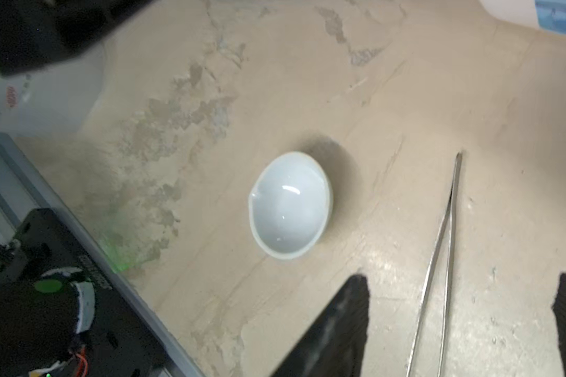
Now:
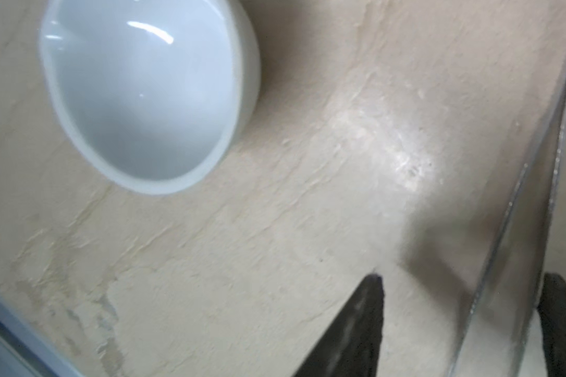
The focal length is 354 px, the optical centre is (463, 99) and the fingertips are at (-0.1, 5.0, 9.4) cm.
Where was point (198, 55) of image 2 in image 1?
[310, 197]
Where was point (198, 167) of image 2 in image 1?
[304, 247]
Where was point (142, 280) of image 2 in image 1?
[260, 322]
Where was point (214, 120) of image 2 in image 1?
[314, 225]
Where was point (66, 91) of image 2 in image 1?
[255, 217]
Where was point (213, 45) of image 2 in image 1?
[316, 192]
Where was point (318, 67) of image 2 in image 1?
[356, 200]
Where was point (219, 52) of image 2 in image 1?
[319, 195]
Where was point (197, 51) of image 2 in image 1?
[309, 195]
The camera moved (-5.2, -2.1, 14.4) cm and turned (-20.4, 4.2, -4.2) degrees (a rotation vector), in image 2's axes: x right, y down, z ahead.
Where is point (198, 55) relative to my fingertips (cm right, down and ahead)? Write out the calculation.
In image 1: (310, 197)
Lens distortion: small
Without the rotation = (310, 197) rotated by (20.4, -4.2, 4.2) degrees = (281, 57)
Disparity in x = 281 - 198 = 83 px
Pixels from centre = 281 - 463 = -182 px
Depth = (focal length * move right - pixels from centre * move ahead) / disparity = (354 * (-5.2) - (-182) * 14.4) / 83 = (-1840.8 - (-2620.8)) / 83 = 780 / 83 = 9.4 cm
Right of the camera = (x - centre x) * depth / focal length = (198 - 463) * 9.4 / 354 = -7.0 cm
Down from the camera = (y - centre y) * depth / focal length = (55 - 99) * 9.4 / 354 = -1.2 cm
From the fingertips = (right, down, depth) - fingertips = (-7.0, -1.2, 9.4) - (-0.1, 5.0, 9.4) = (-6.9, -6.2, 0.0) cm
Between the fingers? no
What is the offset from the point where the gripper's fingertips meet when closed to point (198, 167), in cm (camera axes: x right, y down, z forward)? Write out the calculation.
In image 1: (304, 247)
Lens distortion: small
Without the rotation = (304, 247) rotated by (20.4, -4.2, 4.2) degrees = (279, 104)
Disparity in x = 279 - 198 = 81 px
Pixels from centre = 279 - 463 = -184 px
Depth = (focal length * move right - pixels from centre * move ahead) / disparity = (354 * (-5.2) - (-184) * 14.4) / 81 = (-1840.8 - (-2649.6)) / 81 = 808.8 / 81 = 10.0 cm
Right of the camera = (x - centre x) * depth / focal length = (198 - 463) * 10.0 / 354 = -7.5 cm
Down from the camera = (y - centre y) * depth / focal length = (167 - 99) * 10.0 / 354 = 1.9 cm
From the fingertips = (right, down, depth) - fingertips = (-7.5, 1.9, 10.0) - (-0.1, 5.0, 9.4) = (-7.4, -3.1, 0.6) cm
Between the fingers? no
